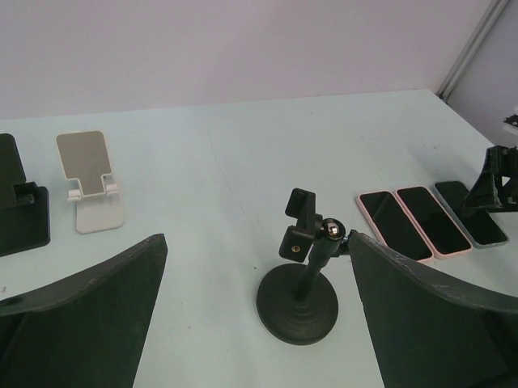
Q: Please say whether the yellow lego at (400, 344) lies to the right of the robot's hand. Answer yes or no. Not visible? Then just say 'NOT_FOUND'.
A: NOT_FOUND
Q: What's the spacing between the jaw tips and the stand at (297, 304)? Tell me briefly. Not visible? Then just say 'NOT_FOUND'.
A: 30.2 cm away.
